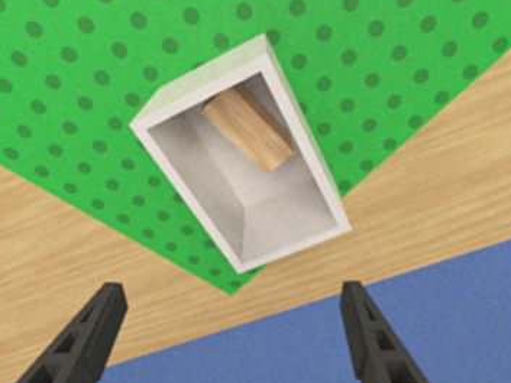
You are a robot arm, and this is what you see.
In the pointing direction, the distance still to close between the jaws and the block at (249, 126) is 149 mm.
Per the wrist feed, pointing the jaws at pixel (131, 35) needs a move up.
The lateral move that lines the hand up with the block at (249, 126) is 1 mm right.
